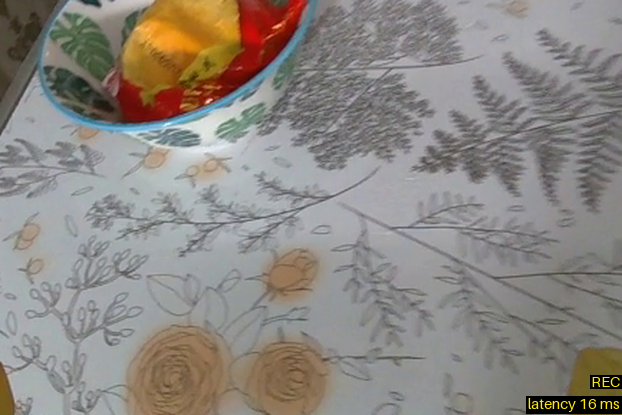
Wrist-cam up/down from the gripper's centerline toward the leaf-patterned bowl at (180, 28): up
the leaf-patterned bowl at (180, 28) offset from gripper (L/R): 1.7 inches left
